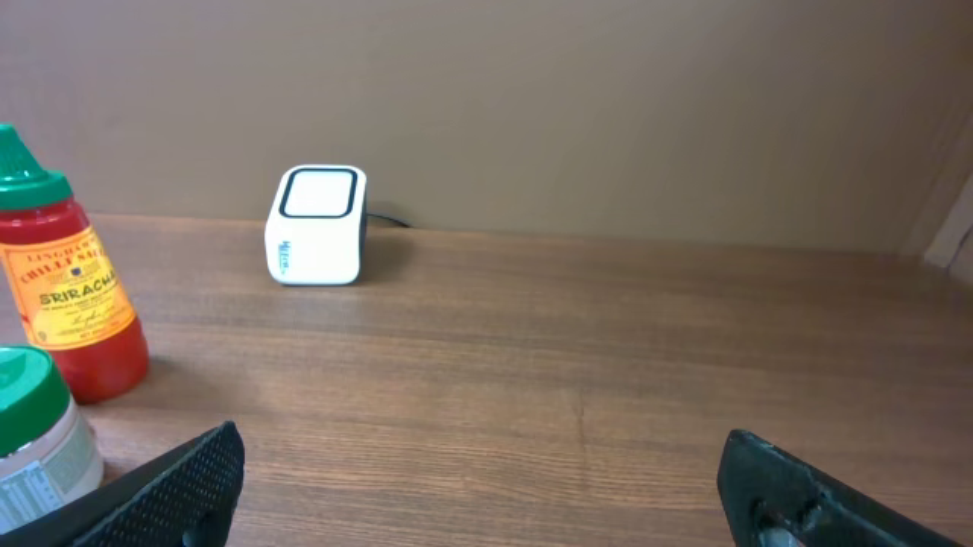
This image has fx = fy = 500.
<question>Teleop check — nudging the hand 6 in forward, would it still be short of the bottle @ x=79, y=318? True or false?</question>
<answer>true</answer>
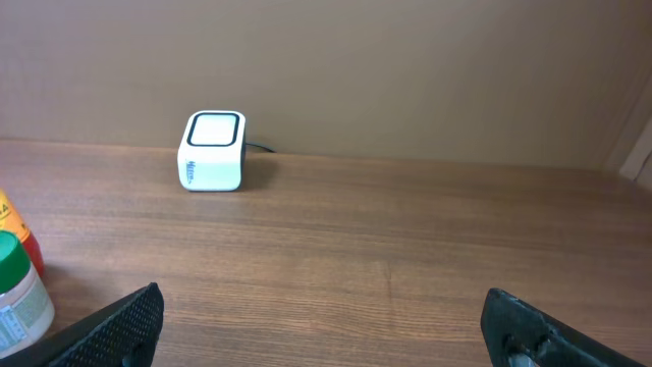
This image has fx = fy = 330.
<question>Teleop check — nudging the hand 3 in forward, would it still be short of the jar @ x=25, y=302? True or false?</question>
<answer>true</answer>
